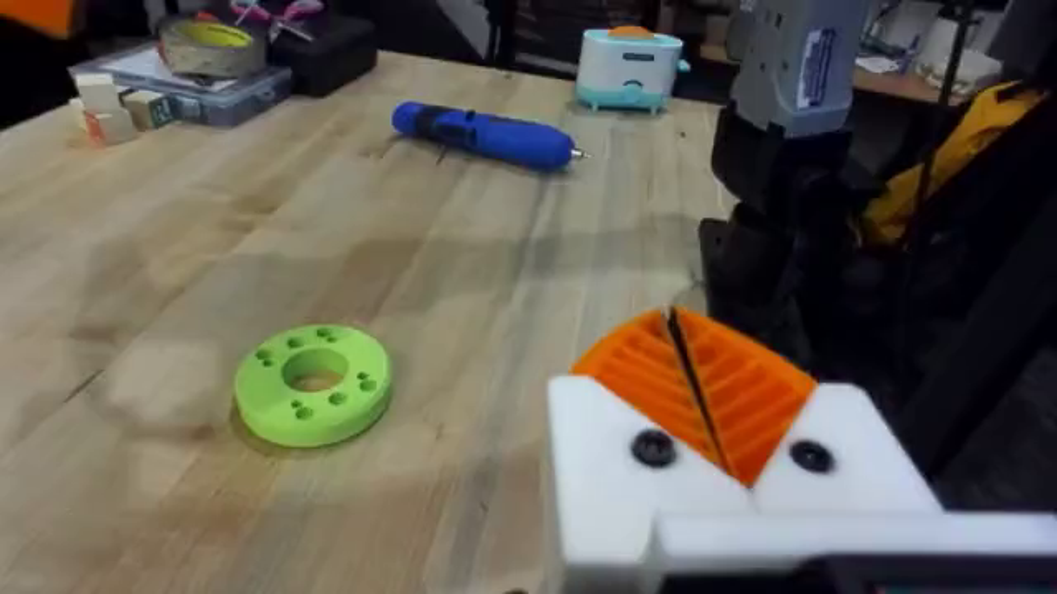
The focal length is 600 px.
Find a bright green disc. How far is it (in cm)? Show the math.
Position in the image: (299, 414)
Endpoints: (235, 386), (388, 386)
Span in the image = 388 - 235 = 153 px
Actual span: about 8.5 cm
Distance from the camera = focal length * actual span / span in the image = 600 * 8.5 / 153 = 33.3 cm
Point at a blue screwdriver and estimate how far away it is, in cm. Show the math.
Position in the image: (534, 146)
Endpoints: (395, 110), (582, 157)
Span in the image = sqrt((582 - 395)^2 + (157 - 110)^2) = 193 px
Actual span: about 21.6 cm
Distance from the camera = focal length * actual span / span in the image = 600 * 21.6 / 193 = 67.2 cm
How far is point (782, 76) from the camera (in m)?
0.387
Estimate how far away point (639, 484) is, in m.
0.105
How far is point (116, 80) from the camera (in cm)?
65.0
